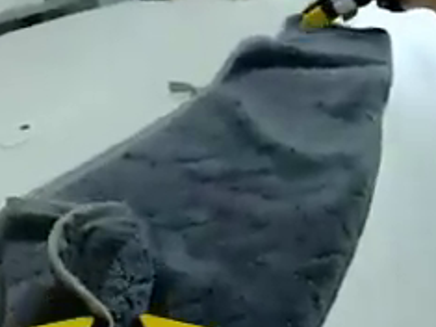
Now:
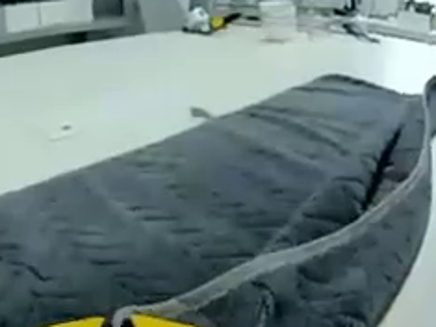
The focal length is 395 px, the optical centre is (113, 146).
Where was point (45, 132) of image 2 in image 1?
out of view
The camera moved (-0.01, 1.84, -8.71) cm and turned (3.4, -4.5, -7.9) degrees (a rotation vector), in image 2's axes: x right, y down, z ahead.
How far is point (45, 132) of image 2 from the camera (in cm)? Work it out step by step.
In image 1: out of view, so can't triangulate
Estimated depth: about 44.6 cm
